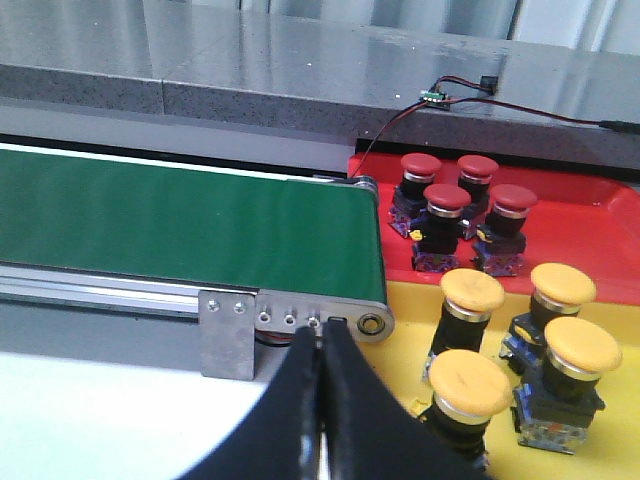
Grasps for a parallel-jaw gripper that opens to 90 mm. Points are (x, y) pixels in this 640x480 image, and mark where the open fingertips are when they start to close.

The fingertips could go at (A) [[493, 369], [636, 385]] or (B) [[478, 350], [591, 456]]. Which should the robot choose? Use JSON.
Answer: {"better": "A", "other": "slips"}

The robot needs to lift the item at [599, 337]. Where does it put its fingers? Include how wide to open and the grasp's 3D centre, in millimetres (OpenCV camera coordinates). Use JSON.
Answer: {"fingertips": [[513, 368], [617, 386]], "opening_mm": 57, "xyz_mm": [141, 85, 282]}

